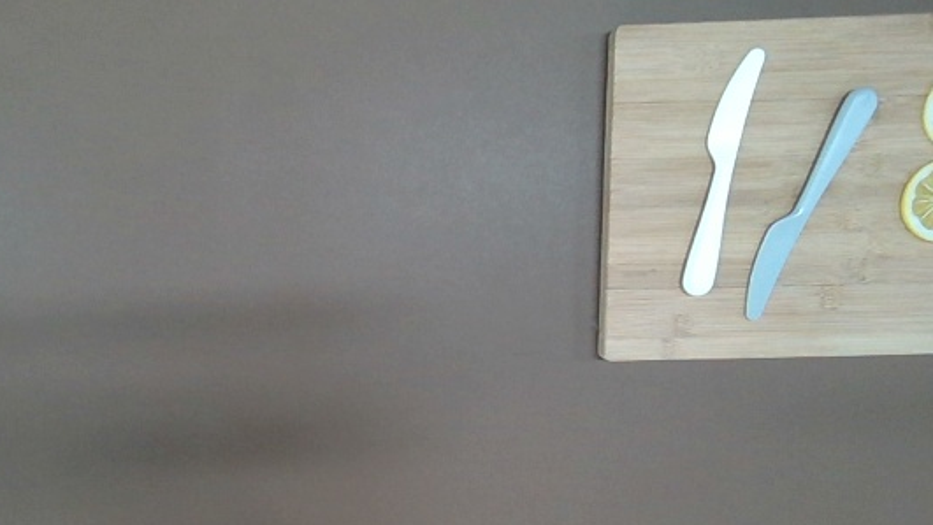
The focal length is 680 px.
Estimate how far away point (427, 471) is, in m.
0.550
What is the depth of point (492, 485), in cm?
55.1
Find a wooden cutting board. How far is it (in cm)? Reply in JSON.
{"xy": [853, 294], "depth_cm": 50.2}
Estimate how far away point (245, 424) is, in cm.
54.5
